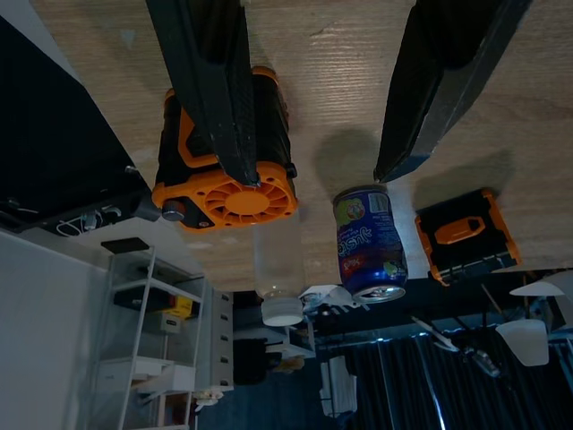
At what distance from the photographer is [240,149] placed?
3.43 inches

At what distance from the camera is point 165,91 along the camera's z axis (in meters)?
0.202

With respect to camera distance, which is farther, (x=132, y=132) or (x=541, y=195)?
(x=541, y=195)

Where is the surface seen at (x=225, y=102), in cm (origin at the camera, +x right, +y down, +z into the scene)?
(-1.2, -2.4, 7.2)

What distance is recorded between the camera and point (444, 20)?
0.068 meters

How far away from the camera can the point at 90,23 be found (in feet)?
0.542

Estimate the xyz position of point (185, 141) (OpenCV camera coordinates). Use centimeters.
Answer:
(-4.7, -3.8, 16.7)

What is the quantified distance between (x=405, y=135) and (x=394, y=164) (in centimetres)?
1.1

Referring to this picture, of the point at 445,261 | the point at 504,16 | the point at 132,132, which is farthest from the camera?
the point at 445,261

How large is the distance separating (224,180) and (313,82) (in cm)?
9.2

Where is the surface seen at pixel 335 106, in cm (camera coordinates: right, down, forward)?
(3.1, -7.3, 22.3)

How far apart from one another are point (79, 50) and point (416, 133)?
17.8cm

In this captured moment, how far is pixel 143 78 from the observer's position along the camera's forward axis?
19.3 centimetres

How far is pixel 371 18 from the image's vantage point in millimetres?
171

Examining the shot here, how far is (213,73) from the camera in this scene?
0.217 feet

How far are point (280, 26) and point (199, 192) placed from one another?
91 mm

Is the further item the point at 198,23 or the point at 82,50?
the point at 82,50

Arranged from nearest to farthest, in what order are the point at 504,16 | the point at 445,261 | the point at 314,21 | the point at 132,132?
the point at 504,16, the point at 314,21, the point at 132,132, the point at 445,261

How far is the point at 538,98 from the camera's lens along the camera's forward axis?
0.740 feet

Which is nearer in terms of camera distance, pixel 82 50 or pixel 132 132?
pixel 82 50

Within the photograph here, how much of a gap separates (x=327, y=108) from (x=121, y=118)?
130 millimetres

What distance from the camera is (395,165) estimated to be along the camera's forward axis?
0.093 m

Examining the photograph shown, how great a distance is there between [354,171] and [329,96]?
0.087 metres
